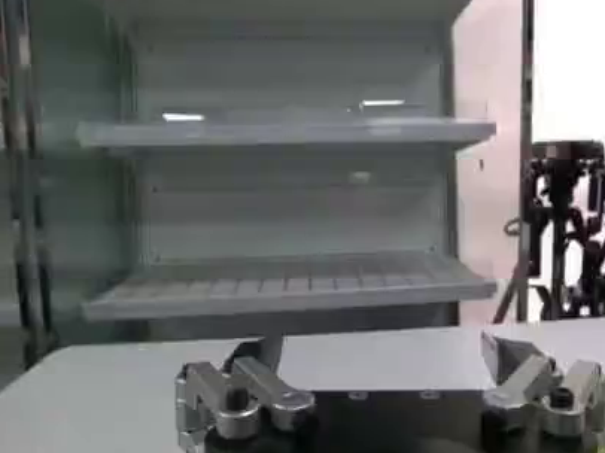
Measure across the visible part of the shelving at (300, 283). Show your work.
True size ≈ 87.6 cm
Edges: (107, 293), (474, 274)
Size in pixels = √((474 − 107)² + (293 − 274)²) = 367 px
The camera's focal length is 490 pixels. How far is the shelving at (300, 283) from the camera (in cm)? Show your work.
Distance from the camera = focal length × true size / size in pixels = 490 × 87.6 / 367 = 117.0 cm
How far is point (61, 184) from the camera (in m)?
0.985
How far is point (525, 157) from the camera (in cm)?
101.7
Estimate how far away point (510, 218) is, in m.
1.509
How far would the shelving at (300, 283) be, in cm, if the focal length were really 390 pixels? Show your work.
Distance from the camera = focal length × true size / size in pixels = 390 × 87.6 / 367 = 93.1 cm
